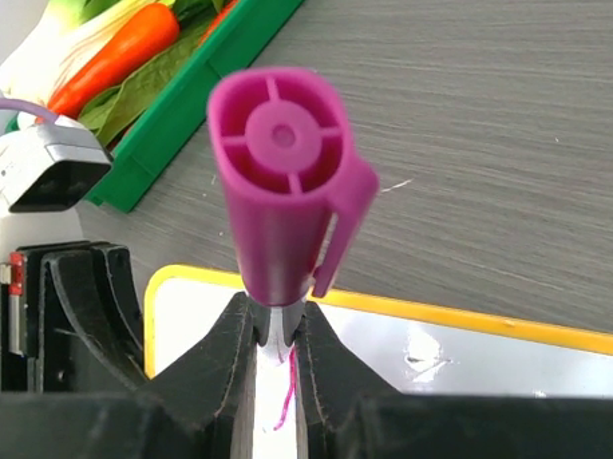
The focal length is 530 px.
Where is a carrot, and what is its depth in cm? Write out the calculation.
Location: (151, 31)
Opposite edges: (102, 49), (125, 78)
Apparent span = sqrt((125 - 102)**2 + (78 - 49)**2) = 37 px
Physical span ~ 3.5 cm
Distance from the camera = focal length * physical span / apparent span = 530 * 3.5 / 37 = 50.1 cm
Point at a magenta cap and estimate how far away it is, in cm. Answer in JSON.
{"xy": [293, 174], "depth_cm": 5.3}
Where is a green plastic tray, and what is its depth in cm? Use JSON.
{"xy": [154, 141], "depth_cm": 51.4}
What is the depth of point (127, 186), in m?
0.517
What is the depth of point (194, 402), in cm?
7.6
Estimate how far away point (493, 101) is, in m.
0.395
